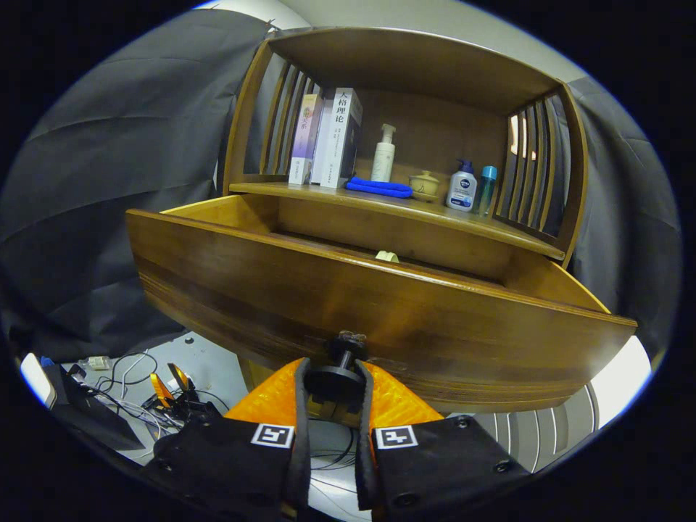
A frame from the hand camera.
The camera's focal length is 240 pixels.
whats closer to the camera the surface at (229, 262) or the surface at (204, 156)
Answer: Weighing the surface at (229, 262) against the surface at (204, 156) for camera distance, the nearer is the surface at (229, 262).
whats closer to the camera the drawer knob @ (344, 349) or the surface at (496, 199)
Answer: Weighing the drawer knob @ (344, 349) against the surface at (496, 199) for camera distance, the nearer is the drawer knob @ (344, 349).
whats closer to the camera the surface at (495, 155) or the surface at (146, 187)
Answer: Weighing the surface at (495, 155) against the surface at (146, 187) for camera distance, the nearer is the surface at (495, 155).
whats closer to the camera the surface at (482, 354) or the surface at (427, 110)
Answer: Weighing the surface at (482, 354) against the surface at (427, 110) for camera distance, the nearer is the surface at (482, 354).
Calculate the distance from the drawer knob @ (344, 349) to the surface at (427, 110).
Answer: The segment joining the drawer knob @ (344, 349) and the surface at (427, 110) has a length of 0.69 meters.
